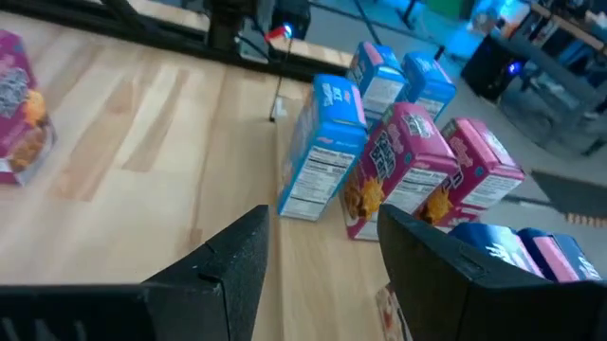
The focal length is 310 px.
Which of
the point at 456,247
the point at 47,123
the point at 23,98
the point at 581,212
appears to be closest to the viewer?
the point at 456,247

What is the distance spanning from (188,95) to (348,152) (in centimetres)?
32.2

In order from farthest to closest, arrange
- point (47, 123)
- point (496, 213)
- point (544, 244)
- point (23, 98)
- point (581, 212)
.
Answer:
point (581, 212) > point (496, 213) > point (47, 123) > point (23, 98) > point (544, 244)

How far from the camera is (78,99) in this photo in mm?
395

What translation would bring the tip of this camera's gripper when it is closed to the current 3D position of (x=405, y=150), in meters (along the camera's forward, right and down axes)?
(0.139, 0.073, -0.033)

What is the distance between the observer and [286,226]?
0.30 meters

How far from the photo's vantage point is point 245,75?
1.814 feet

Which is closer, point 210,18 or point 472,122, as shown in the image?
point 472,122

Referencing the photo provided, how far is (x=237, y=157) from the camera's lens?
40.8 cm

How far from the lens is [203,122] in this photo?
0.44 metres

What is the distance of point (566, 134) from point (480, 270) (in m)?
3.58

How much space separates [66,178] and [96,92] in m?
0.15

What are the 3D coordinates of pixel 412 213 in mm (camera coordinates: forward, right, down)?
(286, 103, 43)

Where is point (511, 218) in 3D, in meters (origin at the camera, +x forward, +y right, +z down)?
(1.846, 1.272, 0.306)

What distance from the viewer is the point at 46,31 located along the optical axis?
47.2cm

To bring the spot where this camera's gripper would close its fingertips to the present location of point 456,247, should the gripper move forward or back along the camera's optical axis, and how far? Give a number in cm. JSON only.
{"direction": "back", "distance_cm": 3.7}

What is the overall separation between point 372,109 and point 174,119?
10.38 inches

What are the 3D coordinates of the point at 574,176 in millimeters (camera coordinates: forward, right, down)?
(2433, 2181, 71)

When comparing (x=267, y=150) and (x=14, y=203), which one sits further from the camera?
(x=267, y=150)

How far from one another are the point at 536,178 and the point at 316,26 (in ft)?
7.58

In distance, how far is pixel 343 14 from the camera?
3.31 meters

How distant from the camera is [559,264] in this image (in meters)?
0.19

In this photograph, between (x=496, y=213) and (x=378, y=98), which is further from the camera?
(x=496, y=213)

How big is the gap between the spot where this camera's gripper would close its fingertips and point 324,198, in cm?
17.4

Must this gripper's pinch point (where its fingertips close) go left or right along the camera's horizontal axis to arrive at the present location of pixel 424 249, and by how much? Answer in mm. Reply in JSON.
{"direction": "right", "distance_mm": 19}

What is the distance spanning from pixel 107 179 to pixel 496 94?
344.2 cm

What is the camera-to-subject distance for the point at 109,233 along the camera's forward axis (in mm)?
291
